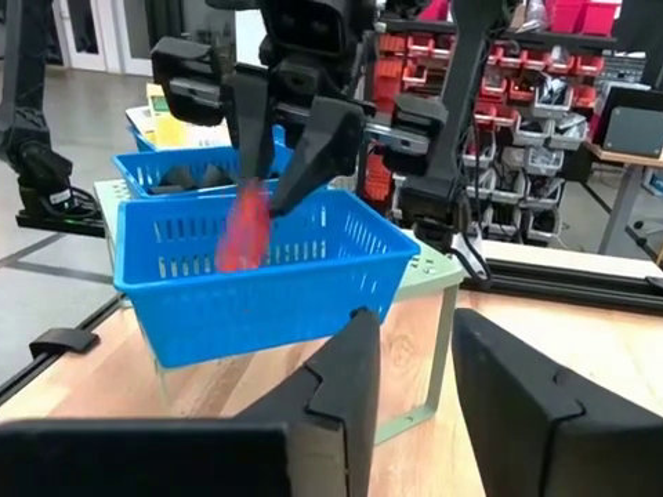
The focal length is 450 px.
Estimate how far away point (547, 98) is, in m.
1.952
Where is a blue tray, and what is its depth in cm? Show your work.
Location: (213, 315)
Edge pixels: (115, 285), (403, 271)
Span in pixels = sqrt((403 - 115)**2 + (285 - 271)**2) = 288 px
Actual span ~ 14.2 cm
Distance from the camera = focal length * actual span / span in pixels = 450 * 14.2 / 288 = 22.2 cm
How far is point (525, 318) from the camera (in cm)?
57.3
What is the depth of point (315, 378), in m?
0.068
